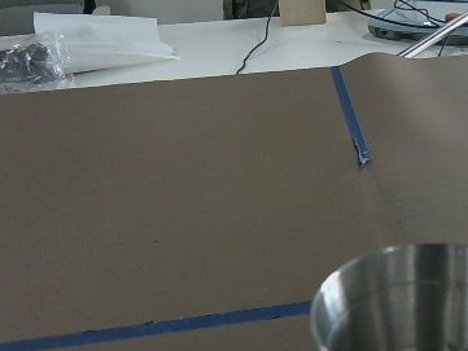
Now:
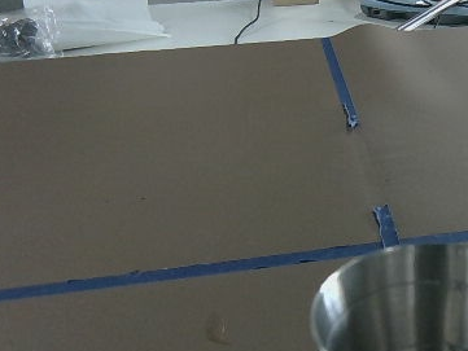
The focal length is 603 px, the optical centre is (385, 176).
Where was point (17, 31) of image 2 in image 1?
[28, 57]
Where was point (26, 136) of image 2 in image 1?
[40, 174]
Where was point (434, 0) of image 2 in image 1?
[442, 21]
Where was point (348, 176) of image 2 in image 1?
[359, 218]
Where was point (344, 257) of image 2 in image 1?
hidden
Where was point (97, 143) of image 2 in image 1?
[110, 181]
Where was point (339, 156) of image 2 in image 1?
[350, 195]
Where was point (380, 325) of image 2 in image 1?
moved
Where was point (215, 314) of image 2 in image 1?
out of view
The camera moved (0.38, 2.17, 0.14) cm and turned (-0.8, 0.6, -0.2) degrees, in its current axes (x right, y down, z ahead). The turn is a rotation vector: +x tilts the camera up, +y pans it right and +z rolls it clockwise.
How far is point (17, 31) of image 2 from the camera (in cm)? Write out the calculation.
Same point in image 1: (28, 57)
Lens distortion: small
Corrected for the turn = (28, 57) rotated by (0.8, -0.6, 0.2) degrees = (19, 46)
Disparity in y = 46 - 31 = 15 px
Pixels from centre = 46 - 176 = -130 px
Depth = (focal length × move down - pixels from centre × move ahead) / disparity = (603 × 2.17 - (-130) × 0.14) / 15 = (1308.51 - (-18.2)) / 15 = 1326.71 / 15 = 88.4 cm
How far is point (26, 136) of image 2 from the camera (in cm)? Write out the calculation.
Same point in image 1: (40, 174)
Lens distortion: small
Corrected for the turn = (40, 174) rotated by (0.8, -0.6, 0.2) degrees = (32, 164)
Disparity in y = 164 - 136 = 28 px
Pixels from centre = 164 - 176 = -12 px
Depth = (focal length × move down - pixels from centre × move ahead) / disparity = (603 × 2.17 - (-12) × 0.14) / 28 = (1308.51 - (-1.68)) / 28 = 1310.19 / 28 = 46.8 cm
